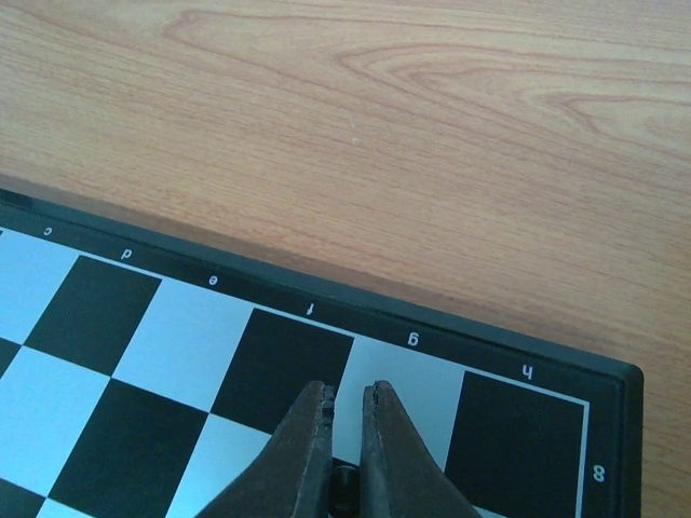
**Question:** Can you see whether the spot at pixel 401,253 or the spot at pixel 181,488 is farther from the camera?
**Answer:** the spot at pixel 401,253

**Question:** Depth estimate for the spot at pixel 497,354, please. Use inches.
**Answer:** 4.6 in

**Question:** Between the spot at pixel 257,242 and the spot at pixel 276,302, what's closest to the camera?
**Answer:** the spot at pixel 276,302

**Question:** Compare the depth of the spot at pixel 382,319 and the spot at pixel 317,192; which is closer to the camera?
**Answer:** the spot at pixel 382,319

**Question:** Distance, the spot at pixel 317,192 to the spot at pixel 497,354 in inches?
**Answer:** 3.4 in

**Question:** what is distance between the spot at pixel 401,253 and the spot at pixel 382,319
Use inches.
**Answer:** 1.4 in

